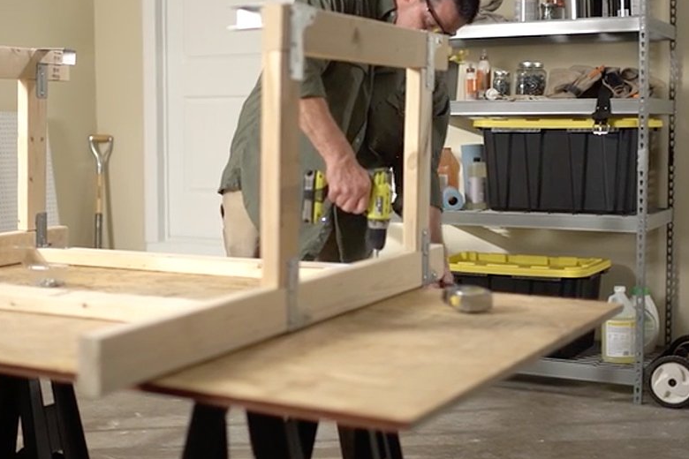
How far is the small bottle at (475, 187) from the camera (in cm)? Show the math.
Edge pixels: (476, 157), (477, 210)
Actual size ≈ 22.8 cm
Apparent size = √((477 - 476)² + (210 - 157)²) = 53 px
Focal length ≈ 1150 px
Depth = focal length × actual size / apparent size = 1150 × 22.8 / 53 = 494.7 cm
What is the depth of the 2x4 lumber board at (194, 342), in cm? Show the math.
Edge pixels: (77, 367), (285, 308)
Actual size ≈ 31.2 cm
Apparent size = √((285 - 77)² + (367 - 308)²) = 216 px
Depth = focal length × actual size / apparent size = 1150 × 31.2 / 216 = 166.1 cm
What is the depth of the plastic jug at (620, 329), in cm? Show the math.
Edge pixels: (618, 285), (618, 364)
Actual size ≈ 31.0 cm
Apparent size = 364 - 285 = 79 px
Depth = focal length × actual size / apparent size = 1150 × 31.0 / 79 = 451.3 cm
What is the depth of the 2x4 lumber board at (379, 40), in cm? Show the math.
Edge pixels: (291, 40), (450, 49)
Actual size ≈ 28.4 cm
Apparent size = √((450 - 291)² + (49 - 40)²) = 159 px
Depth = focal length × actual size / apparent size = 1150 × 28.4 / 159 = 205.4 cm
